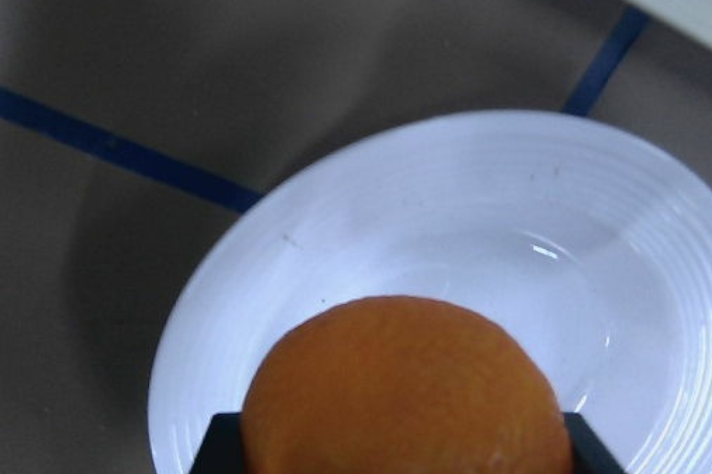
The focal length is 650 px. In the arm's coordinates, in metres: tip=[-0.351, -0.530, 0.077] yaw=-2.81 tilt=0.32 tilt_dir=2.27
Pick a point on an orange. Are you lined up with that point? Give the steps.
Orange: at (401, 425)
Spot straight below the gripper: (352, 296)
Error right in the image ≈ -0.002 m
Error up in the image ≈ 0.024 m (measured parallel to the ground, though from here the point appears below the landing spot)
Image right, in the arm's axes = (cos(yaw), sin(yaw)) = (cos(-2.81), sin(-2.81)) = (-0.946, -0.326)
Image up, in the arm's axes = (-sin(yaw), cos(yaw)) = (0.326, -0.946)
Move = error right × image right + error up × image up = -0.002 × (-0.946, -0.326) + 0.024 × (0.326, -0.946) = (0.010, -0.022) m
Target = tip + move = (-0.351, -0.530) + (0.010, -0.022) = (-0.341, -0.552) m
Distance to move = √(0.010² + (-0.022)²) = 0.024 m
Lined up (within 0.02 m)? 0.024 ≥ 0.02, so no
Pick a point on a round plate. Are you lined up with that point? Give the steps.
Round plate: at (552, 222)
Spot straight below the gripper: (352, 296)
Error right in the image ≈ 0.070 m
Error up in the image ≈ 0.022 m
Image right, in the arm's axes = (cos(yaw), sin(yaw)) = (cos(-2.81), sin(-2.81)) = (-0.946, -0.326)
Image up, in the arm's axes = (-sin(yaw), cos(yaw)) = (0.326, -0.946)
Move = error right × image right + error up × image up = 0.070 × (-0.946, -0.326) + 0.022 × (0.326, -0.946) = (-0.059, -0.044) m
Target = tip + move = (-0.351, -0.530) + (-0.059, -0.044) = (-0.410, -0.574) m
Distance to move = √((-0.059)² + (-0.044)²) = 0.074 m
Lined up (within 0.02 m)? 0.074 ≥ 0.02, so no
